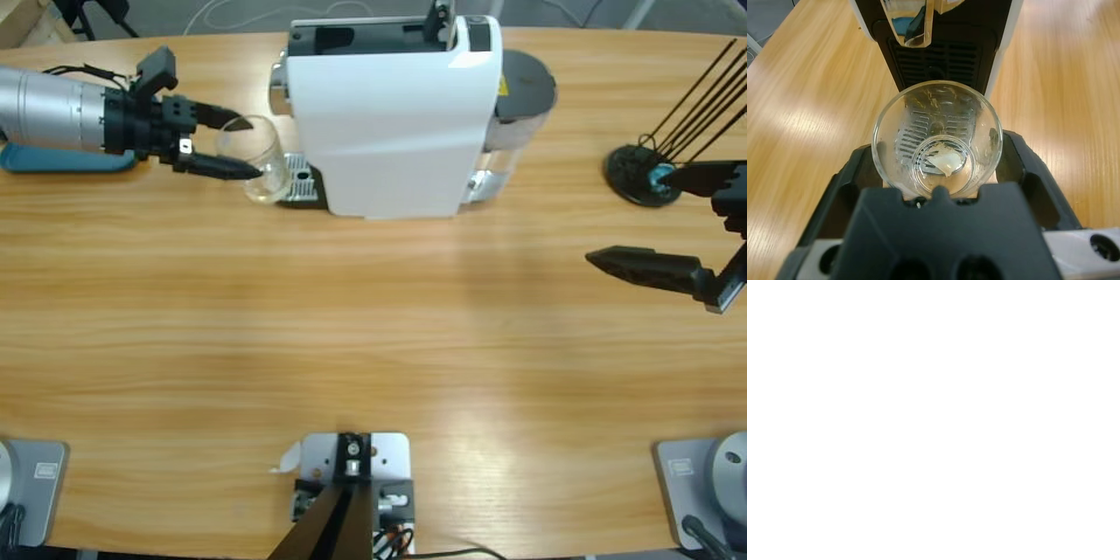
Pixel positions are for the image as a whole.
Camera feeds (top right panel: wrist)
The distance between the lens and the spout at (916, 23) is 3.1 inches.
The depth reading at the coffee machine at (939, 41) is 4.7 inches.
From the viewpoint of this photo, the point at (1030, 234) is 1.8 inches away.
